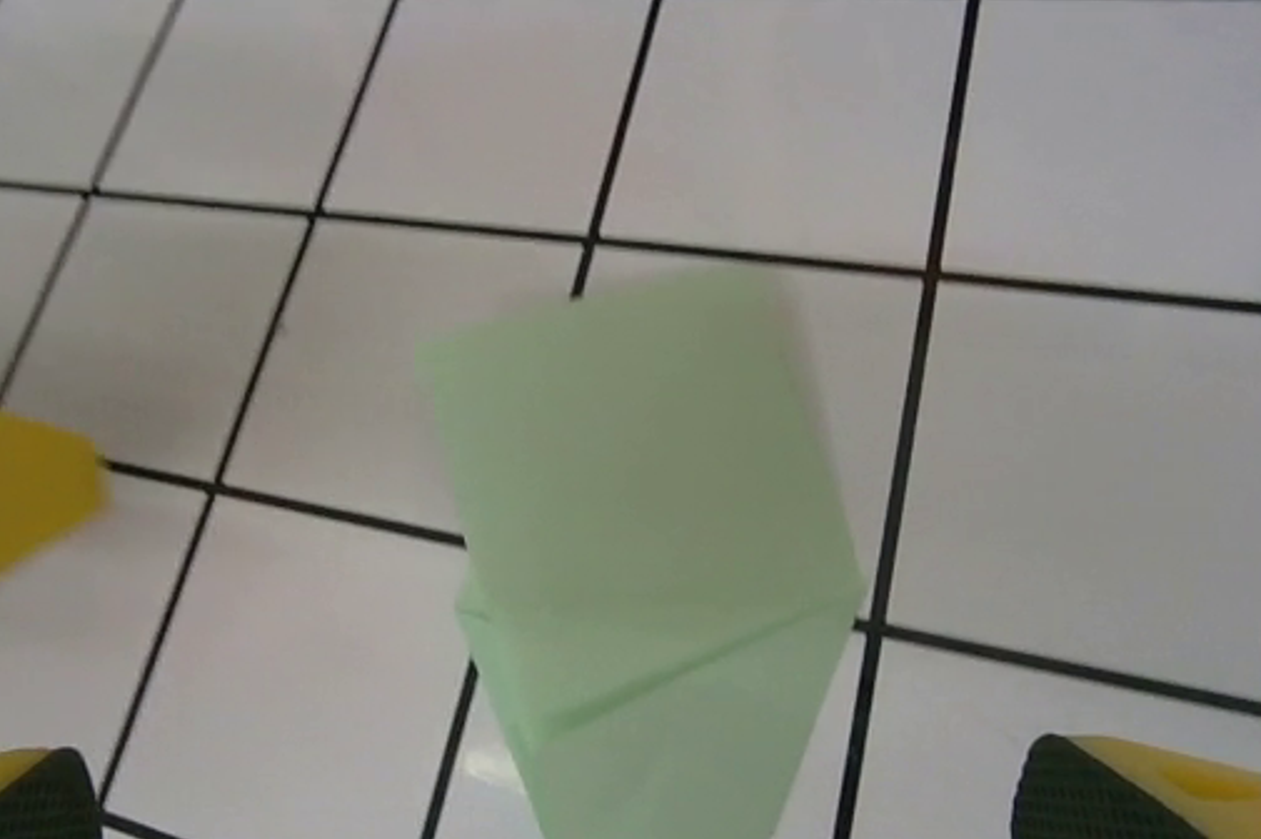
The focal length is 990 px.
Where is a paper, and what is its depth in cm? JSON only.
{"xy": [647, 595], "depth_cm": 26.3}
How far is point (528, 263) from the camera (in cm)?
30.9
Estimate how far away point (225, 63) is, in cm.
37.8
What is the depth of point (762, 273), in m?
0.287
